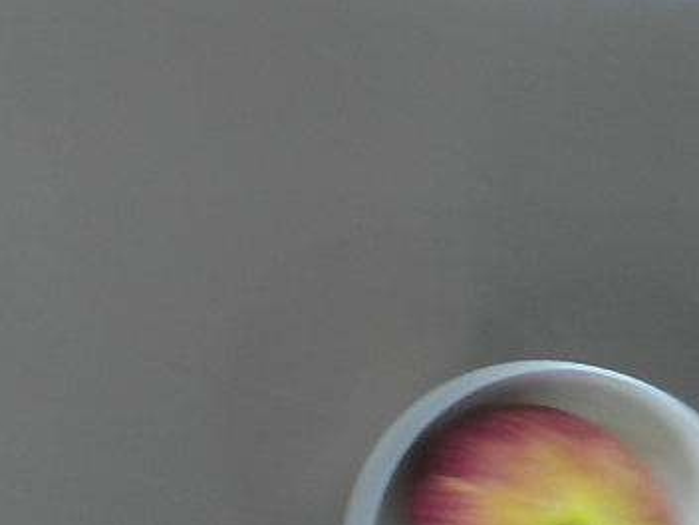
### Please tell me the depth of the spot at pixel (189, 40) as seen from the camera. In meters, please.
Approximately 0.31 m

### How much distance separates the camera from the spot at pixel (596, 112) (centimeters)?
Approximately 33 cm

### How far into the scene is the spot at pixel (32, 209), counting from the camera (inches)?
Approximately 12 in

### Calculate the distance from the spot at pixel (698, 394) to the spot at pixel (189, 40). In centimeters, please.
Approximately 21 cm

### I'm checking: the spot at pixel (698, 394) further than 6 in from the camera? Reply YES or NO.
YES

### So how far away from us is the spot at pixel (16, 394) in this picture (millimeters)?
Approximately 295 mm

